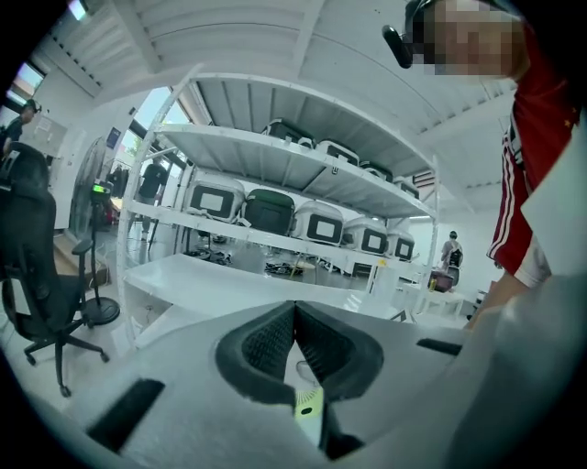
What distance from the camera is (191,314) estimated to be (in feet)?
1.483

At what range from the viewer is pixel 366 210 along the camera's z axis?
127.7cm

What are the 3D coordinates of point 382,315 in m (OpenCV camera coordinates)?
(0.652, 0.600, 0.806)

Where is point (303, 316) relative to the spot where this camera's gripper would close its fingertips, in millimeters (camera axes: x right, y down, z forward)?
(0, 11, -14)

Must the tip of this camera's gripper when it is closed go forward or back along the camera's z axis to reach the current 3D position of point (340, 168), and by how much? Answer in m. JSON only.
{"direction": "forward", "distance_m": 0.501}

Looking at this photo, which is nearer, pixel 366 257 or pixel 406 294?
pixel 366 257

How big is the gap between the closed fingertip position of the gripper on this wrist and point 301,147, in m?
0.642

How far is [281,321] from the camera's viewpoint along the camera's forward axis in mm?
88

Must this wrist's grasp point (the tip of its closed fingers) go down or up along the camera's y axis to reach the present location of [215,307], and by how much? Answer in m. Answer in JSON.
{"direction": "down", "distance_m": 0.293}

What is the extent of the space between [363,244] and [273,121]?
3.034ft

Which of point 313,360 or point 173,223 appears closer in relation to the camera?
point 313,360

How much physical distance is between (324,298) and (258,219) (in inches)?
29.39

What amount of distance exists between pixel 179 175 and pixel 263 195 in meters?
5.774

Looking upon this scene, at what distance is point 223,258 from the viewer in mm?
2387

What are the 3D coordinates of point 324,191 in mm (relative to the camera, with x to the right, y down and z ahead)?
(256, -332, 1079)

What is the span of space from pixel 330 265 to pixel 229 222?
3.461 m

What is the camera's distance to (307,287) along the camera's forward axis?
3.768ft

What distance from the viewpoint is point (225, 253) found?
2559 mm

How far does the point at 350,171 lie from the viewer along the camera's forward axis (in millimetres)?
620

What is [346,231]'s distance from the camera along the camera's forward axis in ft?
3.046

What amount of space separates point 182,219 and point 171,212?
66 millimetres

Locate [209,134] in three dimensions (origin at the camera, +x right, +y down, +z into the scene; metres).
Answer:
(-0.377, -0.450, 0.494)

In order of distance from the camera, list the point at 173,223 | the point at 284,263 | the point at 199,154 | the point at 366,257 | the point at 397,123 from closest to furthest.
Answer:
the point at 173,223 < the point at 366,257 < the point at 199,154 < the point at 397,123 < the point at 284,263

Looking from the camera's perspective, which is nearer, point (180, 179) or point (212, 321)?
point (212, 321)

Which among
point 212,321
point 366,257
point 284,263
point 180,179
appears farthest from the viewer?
point 180,179

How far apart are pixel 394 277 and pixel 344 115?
1.545 metres

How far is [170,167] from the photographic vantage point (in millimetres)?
4001
